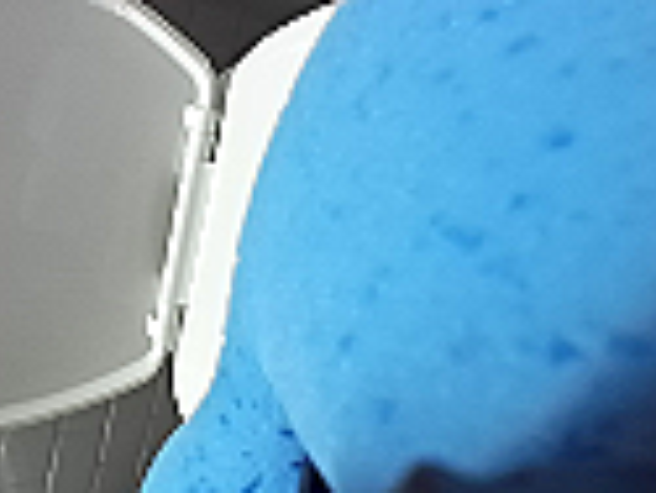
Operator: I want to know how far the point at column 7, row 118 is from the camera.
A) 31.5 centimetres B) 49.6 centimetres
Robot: A
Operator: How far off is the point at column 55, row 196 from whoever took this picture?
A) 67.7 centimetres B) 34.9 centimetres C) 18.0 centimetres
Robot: B
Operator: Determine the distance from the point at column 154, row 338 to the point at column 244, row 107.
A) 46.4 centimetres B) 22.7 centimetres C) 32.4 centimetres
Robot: B
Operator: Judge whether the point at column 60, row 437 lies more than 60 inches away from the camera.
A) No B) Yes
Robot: A
